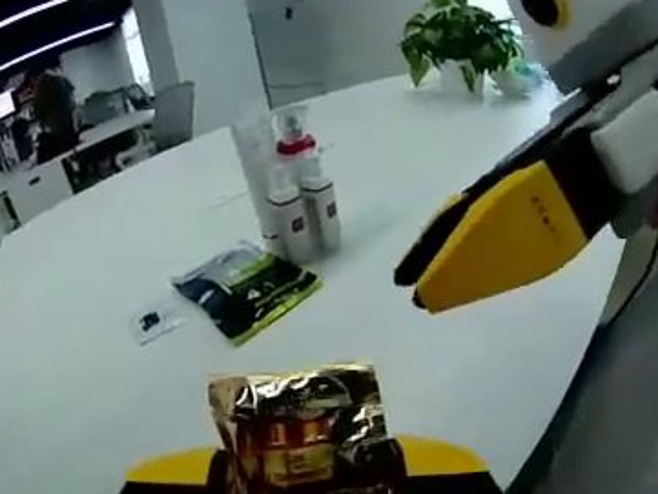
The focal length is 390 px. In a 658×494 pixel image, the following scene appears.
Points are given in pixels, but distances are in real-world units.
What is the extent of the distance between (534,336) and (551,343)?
0.017m

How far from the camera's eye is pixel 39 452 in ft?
0.794

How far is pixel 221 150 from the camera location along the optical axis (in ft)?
3.162

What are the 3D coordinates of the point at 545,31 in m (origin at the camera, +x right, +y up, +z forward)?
(0.098, 0.097, 0.133)

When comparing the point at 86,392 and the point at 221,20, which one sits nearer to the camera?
the point at 86,392

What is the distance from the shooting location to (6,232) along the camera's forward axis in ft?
5.182

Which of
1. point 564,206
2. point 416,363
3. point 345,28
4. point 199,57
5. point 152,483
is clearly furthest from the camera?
point 345,28

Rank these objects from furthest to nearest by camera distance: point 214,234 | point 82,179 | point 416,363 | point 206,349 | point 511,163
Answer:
point 82,179
point 214,234
point 206,349
point 416,363
point 511,163

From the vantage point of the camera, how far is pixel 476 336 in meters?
0.310

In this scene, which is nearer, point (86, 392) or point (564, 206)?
point (564, 206)

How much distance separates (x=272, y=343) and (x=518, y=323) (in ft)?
0.742

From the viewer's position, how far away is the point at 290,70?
3.447 metres

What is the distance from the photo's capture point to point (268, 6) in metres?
3.187

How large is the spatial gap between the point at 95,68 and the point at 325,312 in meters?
5.982

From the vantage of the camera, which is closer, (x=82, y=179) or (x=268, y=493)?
(x=268, y=493)

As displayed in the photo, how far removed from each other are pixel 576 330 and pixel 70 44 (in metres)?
6.247

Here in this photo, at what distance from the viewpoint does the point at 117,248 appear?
570mm

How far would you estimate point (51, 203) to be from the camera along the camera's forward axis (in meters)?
1.868

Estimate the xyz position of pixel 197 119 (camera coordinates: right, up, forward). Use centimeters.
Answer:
(-99.3, 99.2, 272.2)

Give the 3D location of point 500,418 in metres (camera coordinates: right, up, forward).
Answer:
(0.126, -0.121, 0.239)

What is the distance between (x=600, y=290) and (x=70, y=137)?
2.681 metres

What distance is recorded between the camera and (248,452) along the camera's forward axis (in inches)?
4.53

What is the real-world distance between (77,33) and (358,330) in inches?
240.57
